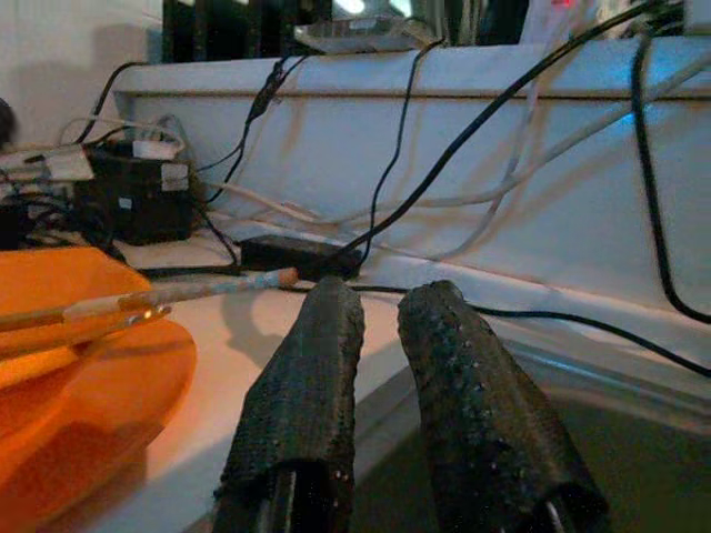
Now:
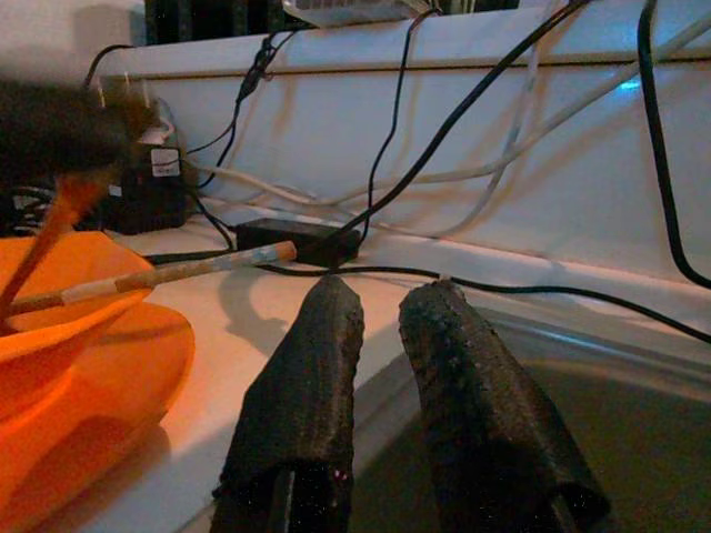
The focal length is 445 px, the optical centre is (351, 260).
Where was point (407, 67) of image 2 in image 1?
[412, 94]
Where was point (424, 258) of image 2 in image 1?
[424, 279]
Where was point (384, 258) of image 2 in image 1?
[385, 278]
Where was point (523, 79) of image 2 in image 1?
[523, 111]
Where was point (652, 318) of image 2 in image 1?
[645, 347]
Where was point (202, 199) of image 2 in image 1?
[210, 213]
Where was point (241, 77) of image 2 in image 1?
[252, 98]
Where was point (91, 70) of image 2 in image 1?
[108, 85]
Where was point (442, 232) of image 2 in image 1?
[442, 255]
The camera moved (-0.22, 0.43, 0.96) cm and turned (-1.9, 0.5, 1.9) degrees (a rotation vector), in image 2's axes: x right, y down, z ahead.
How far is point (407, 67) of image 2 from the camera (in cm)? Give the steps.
Match in image 1: (412, 94)
Lens distortion: small
Corrected for the turn = (412, 94) rotated by (1.9, -0.5, -1.9) degrees = (403, 75)
Shift in y = 75 - 67 = 8 px, too small to triangulate
Depth: about 41.4 cm
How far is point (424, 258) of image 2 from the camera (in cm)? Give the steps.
Match in image 1: (424, 279)
Lens distortion: small
Corrected for the turn = (424, 279) rotated by (1.9, -0.5, -1.9) degrees = (420, 262)
Shift in x = 420 - 424 = -4 px, too small to triangulate
Depth: about 44.2 cm
